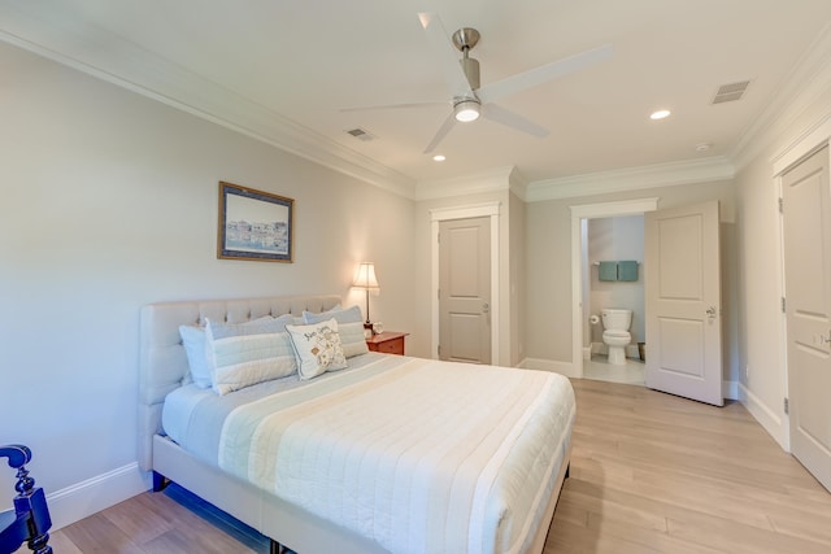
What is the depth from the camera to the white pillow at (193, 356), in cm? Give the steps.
Edge pixels: (190, 325), (206, 388)
Actual span across the view: about 38.5 cm
Span in the image = sqrt((206 - 190)^2 + (388 - 325)^2) = 65 px
Focal length: about 370 px
Depth = focal length * actual span / span in the image = 370 * 38.5 / 65 = 219.2 cm
